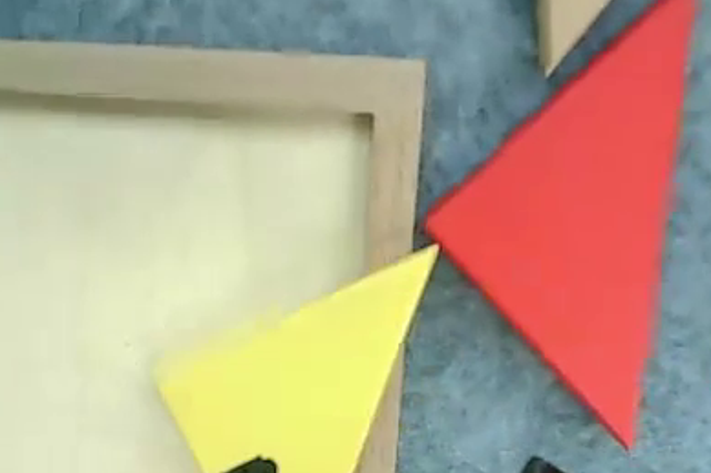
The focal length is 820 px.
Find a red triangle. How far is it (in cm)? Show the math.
Pixel: (556, 223)
Endpoints: (460, 187), (668, 213)
Size in the image = √((668 − 460)² + (213 − 187)²) = 210 px
Physical size ≈ 4.3 cm
Distance from the camera = focal length × physical size ÷ size in the image = 820 × 4.3 ÷ 210 = 16.8 cm
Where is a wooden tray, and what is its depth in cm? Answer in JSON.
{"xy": [68, 210], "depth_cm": 18.1}
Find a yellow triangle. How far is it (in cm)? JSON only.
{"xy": [287, 393], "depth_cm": 17.7}
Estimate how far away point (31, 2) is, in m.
0.172
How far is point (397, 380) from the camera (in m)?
0.183
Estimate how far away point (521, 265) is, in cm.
17.1
